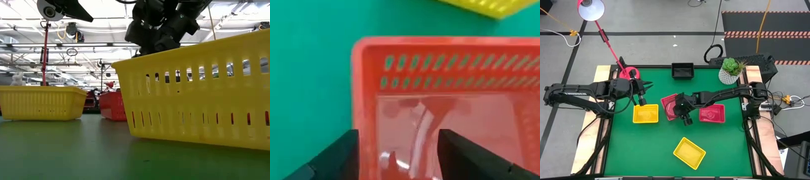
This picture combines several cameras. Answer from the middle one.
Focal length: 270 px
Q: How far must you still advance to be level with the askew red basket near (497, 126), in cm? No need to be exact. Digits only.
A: 6
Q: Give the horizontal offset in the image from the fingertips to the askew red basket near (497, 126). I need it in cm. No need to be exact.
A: 7 to the right
